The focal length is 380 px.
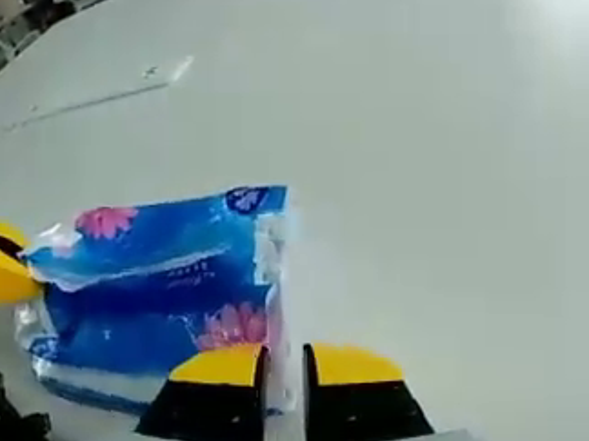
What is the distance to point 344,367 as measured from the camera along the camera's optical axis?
9.4 centimetres

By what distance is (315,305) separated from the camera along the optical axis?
0.153 meters

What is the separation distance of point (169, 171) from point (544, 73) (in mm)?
257

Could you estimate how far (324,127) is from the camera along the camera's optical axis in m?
0.222

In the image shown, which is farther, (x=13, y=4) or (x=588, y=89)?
(x=13, y=4)

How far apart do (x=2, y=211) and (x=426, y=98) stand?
34.5 cm

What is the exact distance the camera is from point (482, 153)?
0.583 feet

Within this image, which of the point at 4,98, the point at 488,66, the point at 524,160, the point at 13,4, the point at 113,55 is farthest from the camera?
the point at 13,4

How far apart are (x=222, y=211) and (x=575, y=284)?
0.496 feet

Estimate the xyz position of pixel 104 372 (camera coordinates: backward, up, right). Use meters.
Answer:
(-0.141, -0.068, -0.079)

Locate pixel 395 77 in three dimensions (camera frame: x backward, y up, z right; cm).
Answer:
(-23.8, 9.4, 6.8)

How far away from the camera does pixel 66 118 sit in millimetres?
345

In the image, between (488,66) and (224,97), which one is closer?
(488,66)

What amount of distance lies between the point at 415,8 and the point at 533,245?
262mm

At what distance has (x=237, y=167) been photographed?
0.218 metres

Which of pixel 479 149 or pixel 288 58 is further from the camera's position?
pixel 288 58

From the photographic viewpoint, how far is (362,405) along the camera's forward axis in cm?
7.8

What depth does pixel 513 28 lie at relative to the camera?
0.805 ft

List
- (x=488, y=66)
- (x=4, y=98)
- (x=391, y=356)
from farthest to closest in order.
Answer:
(x=4, y=98) → (x=488, y=66) → (x=391, y=356)

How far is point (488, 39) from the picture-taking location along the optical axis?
242 millimetres

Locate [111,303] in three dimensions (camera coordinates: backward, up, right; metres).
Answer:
(-0.145, -0.037, -0.075)

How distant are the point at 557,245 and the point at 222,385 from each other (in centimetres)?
14.0

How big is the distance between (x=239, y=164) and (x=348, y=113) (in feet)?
0.238
